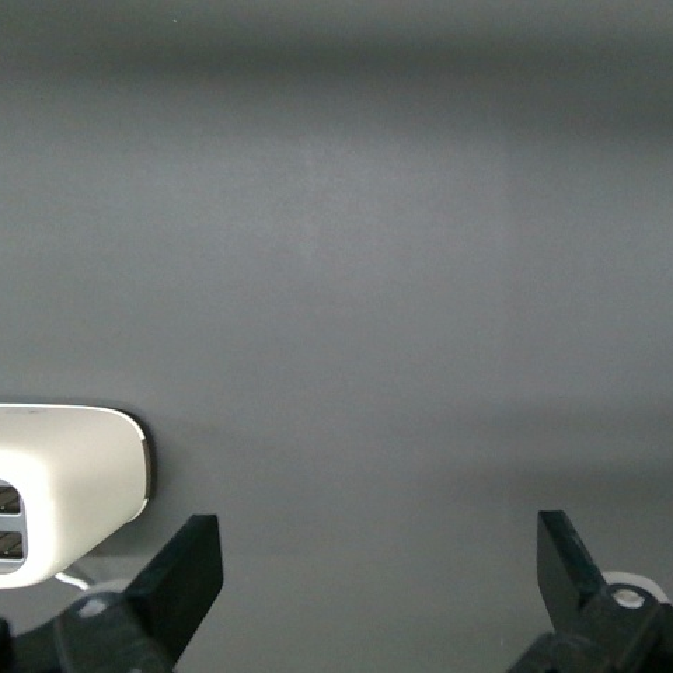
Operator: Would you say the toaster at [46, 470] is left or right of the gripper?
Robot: Relative to the end effector, the toaster at [46, 470] falls on the left.
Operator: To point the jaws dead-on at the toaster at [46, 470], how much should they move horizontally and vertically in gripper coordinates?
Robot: The alignment correction needed for the toaster at [46, 470] in the gripper's own frame is 0.308 meters to the left and 0.074 meters down.
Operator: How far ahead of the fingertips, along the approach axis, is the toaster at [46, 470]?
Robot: For the fingertips to be even with the toaster at [46, 470], the arm must advance 0.295 meters.
